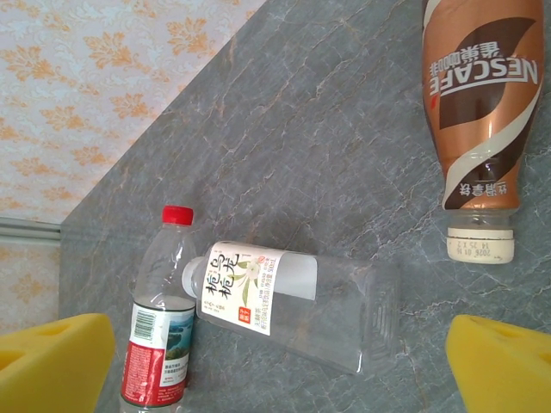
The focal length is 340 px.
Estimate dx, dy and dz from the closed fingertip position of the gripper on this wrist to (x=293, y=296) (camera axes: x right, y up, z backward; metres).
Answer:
(0.009, -0.026, -0.129)

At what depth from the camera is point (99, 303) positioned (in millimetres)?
519

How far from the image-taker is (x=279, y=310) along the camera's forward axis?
0.745 ft

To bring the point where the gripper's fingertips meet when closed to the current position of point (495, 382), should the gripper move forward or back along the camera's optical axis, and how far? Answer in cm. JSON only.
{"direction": "back", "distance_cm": 1.9}

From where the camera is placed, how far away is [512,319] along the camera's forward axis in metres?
0.185

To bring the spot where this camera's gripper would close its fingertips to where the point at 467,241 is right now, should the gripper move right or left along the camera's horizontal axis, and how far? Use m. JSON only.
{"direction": "right", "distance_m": 0.100}

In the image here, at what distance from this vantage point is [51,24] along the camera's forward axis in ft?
1.171

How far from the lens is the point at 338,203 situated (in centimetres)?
27.1

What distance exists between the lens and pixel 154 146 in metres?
0.488

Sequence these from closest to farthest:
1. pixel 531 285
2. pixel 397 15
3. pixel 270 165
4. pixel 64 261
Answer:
pixel 531 285
pixel 397 15
pixel 270 165
pixel 64 261

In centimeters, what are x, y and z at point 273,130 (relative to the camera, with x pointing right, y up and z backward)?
(-0.6, 7.3, -33.4)

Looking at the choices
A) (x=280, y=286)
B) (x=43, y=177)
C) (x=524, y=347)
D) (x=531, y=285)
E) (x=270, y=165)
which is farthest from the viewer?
(x=43, y=177)

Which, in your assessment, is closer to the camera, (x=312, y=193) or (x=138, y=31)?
(x=312, y=193)

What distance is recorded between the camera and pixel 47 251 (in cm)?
72.5

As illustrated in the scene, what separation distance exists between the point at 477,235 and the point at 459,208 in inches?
0.66

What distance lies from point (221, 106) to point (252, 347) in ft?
0.875

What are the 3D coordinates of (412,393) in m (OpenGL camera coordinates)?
(0.085, -0.120, -0.211)

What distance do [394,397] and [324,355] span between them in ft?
0.201

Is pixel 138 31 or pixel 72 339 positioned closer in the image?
pixel 72 339

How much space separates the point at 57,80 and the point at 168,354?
360 mm

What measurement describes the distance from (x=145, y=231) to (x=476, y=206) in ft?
1.347

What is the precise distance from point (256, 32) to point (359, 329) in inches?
13.14

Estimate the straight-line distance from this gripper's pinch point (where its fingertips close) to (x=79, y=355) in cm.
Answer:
5.0

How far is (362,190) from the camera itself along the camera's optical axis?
0.259m

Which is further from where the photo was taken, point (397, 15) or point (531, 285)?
point (397, 15)

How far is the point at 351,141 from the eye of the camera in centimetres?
27.3

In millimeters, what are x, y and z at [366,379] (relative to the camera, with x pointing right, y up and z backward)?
(61, -122, -232)
